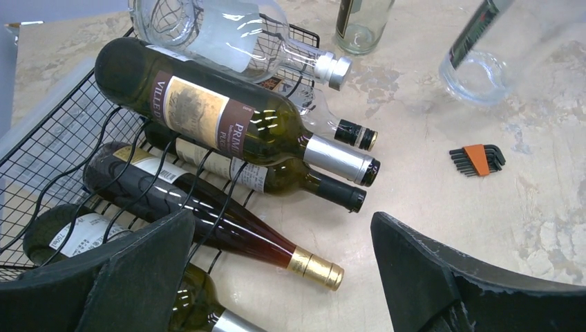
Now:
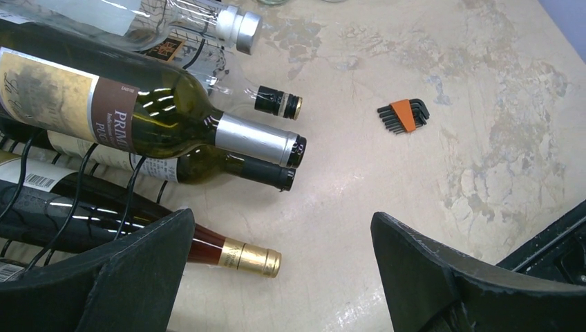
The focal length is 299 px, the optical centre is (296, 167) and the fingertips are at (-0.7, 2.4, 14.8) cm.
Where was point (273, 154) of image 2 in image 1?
[350, 172]
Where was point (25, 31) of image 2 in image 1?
[187, 66]
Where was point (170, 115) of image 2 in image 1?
[272, 132]
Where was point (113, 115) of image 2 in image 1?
[234, 126]
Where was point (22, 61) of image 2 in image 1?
[183, 86]
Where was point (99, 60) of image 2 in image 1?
[231, 87]
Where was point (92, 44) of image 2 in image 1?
[226, 76]
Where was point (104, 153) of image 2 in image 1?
[211, 160]
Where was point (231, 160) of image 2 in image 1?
[309, 179]
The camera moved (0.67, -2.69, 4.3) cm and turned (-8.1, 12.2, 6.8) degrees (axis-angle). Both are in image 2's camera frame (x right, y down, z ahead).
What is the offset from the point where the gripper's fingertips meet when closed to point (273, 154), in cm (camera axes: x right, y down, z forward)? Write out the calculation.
In image 1: (350, 172)
Lens distortion: small
Without the rotation = (350, 172) rotated by (8.1, -12.2, -6.8) degrees = (284, 127)
Parallax in y = 127 - 154 = -27 px
Pixels from centre = 127 - 167 = -40 px
Depth = (focal length * move down - pixels from centre * move ahead) / parallax = (299 * (-2.69) - (-40) * 4.3) / (-27) = (-804.31 - (-172)) / (-27) = -632.31 / (-27) = 23.4 cm
Right of the camera = (x - centre x) * depth / focal length = (273 - 296) * 23.4 / 299 = -1.8 cm
Down from the camera = (y - centre y) * depth / focal length = (154 - 167) * 23.4 / 299 = -1.0 cm
From the fingertips = (right, down, depth) - fingertips = (-1.8, -1.0, 23.4) - (-0.7, 2.4, 14.8) = (-1.1, -3.4, 8.6) cm
Would closing now pinch that exact spot? no
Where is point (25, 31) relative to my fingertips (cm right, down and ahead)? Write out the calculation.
In image 1: (187, 66)
Lens distortion: small
Without the rotation = (187, 66) rotated by (8.1, -12.2, -6.8) degrees = (81, 21)
Parallax in x = 81 - 25 = 56 px
Pixels from centre = 81 - 296 = -215 px
Depth = (focal length * move right - pixels from centre * move ahead) / parallax = (299 * 0.67 - (-215) * 4.3) / 56 = (200.33 - (-924.5)) / 56 = 1124.83 / 56 = 20.1 cm
Right of the camera: about -18.5 cm
Down from the camera: about -9.2 cm
From the fingertips = (right, down, depth) - fingertips = (-18.5, -9.2, 20.1) - (-0.7, 2.4, 14.8) = (-17.8, -11.6, 5.3) cm
Would closing now pinch that exact spot? no
